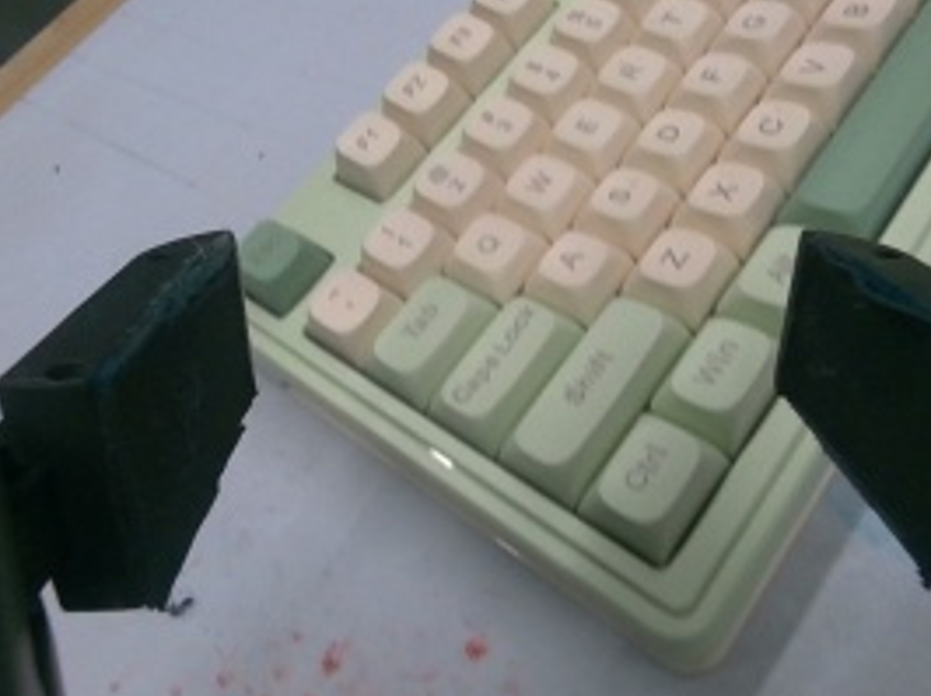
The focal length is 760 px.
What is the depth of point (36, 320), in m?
0.259
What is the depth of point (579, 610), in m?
0.150
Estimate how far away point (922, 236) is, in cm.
14.5
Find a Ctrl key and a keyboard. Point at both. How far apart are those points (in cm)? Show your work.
Ctrl key: at (652, 487), depth ≈ 12.8 cm
Keyboard: at (719, 78), depth ≈ 17.0 cm
Gap in the image plane ≈ 8.7 cm
Depth gap = 17.0 - 12.8 = 4.2 cm
Straight-line distance = √(gap in the image plane² + depth gap²) = √(8.7² + 4.2²) = 9.7 cm
